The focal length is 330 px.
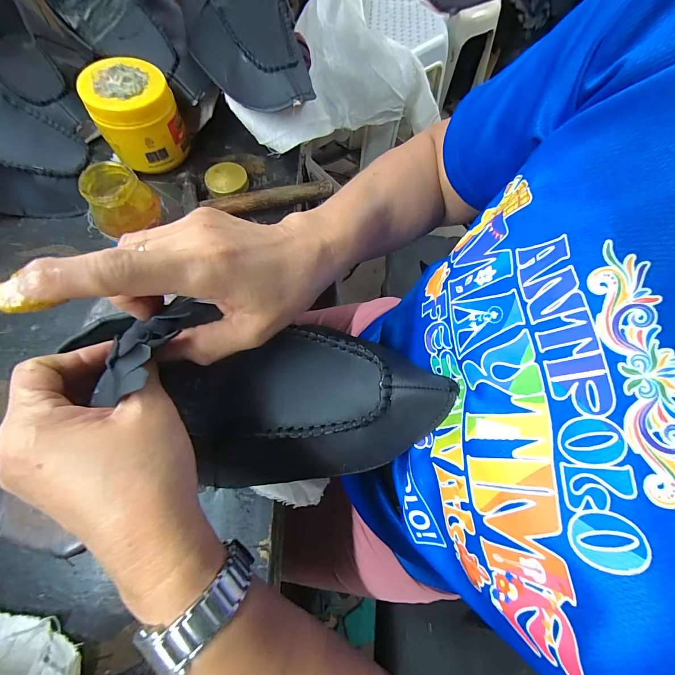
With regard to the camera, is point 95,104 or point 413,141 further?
point 95,104

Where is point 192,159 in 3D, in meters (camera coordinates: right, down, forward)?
(-0.198, -0.244, 0.448)

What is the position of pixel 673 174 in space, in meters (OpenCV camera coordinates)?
(0.134, -0.065, 0.131)

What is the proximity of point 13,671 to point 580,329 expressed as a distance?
426 mm

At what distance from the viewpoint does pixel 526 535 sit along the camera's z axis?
0.156 meters

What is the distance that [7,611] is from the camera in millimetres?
251

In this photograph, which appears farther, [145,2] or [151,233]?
[145,2]

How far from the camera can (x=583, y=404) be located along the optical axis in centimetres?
15.4

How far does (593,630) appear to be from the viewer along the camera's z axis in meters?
0.130

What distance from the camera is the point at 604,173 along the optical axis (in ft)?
0.505

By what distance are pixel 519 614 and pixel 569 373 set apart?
11.8 cm

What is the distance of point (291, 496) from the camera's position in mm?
272

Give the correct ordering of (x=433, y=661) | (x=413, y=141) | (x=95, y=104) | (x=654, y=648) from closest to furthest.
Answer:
(x=654, y=648) < (x=413, y=141) < (x=95, y=104) < (x=433, y=661)

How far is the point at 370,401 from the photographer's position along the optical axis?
8.73 inches

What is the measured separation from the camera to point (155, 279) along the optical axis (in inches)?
5.99

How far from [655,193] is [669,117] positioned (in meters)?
0.031

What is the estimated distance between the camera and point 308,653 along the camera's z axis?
0.163 metres

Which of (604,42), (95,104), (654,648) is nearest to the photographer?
(654,648)

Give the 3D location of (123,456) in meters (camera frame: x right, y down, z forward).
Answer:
(-0.096, 0.053, 0.147)

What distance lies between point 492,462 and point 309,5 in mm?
1106

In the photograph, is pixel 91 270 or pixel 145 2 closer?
pixel 91 270

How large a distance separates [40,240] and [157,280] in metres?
0.394

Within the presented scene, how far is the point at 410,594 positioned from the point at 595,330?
0.407m
